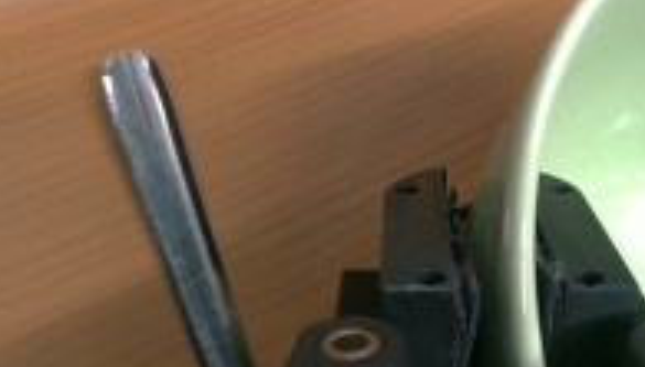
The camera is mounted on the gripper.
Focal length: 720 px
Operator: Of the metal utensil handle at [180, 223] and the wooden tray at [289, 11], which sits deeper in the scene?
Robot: The farther one is the wooden tray.
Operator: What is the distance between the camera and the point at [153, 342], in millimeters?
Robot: About 120 millimeters from the camera.
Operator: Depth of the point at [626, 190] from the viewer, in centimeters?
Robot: I'd say 13.6 centimeters.
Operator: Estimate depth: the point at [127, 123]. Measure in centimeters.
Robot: Approximately 13.2 centimeters.
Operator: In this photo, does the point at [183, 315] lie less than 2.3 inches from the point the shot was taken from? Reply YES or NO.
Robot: NO
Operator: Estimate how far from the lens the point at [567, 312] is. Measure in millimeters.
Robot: Roughly 72 millimeters.
